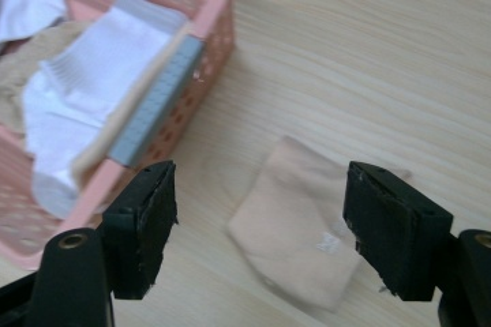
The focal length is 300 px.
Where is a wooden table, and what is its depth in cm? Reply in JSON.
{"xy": [383, 82], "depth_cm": 23.1}
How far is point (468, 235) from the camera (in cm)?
6.4
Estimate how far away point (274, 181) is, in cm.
22.0
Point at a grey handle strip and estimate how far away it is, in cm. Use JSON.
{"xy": [157, 102], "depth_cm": 15.3}
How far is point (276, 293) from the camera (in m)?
0.203
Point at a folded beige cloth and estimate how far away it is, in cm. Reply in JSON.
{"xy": [296, 248], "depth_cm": 20.9}
